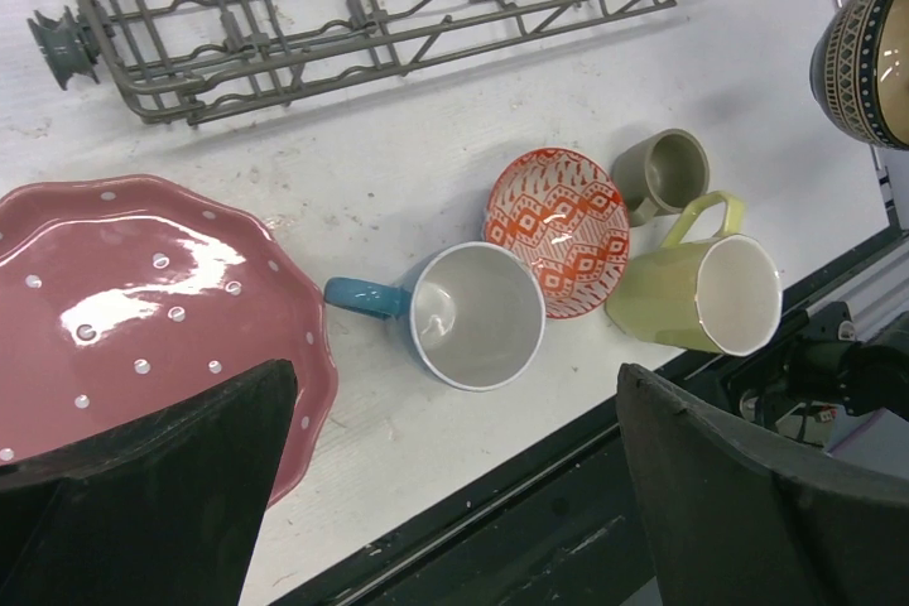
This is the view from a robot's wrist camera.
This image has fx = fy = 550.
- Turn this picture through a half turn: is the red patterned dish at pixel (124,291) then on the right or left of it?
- right
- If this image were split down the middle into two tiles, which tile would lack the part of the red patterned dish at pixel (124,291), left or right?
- right
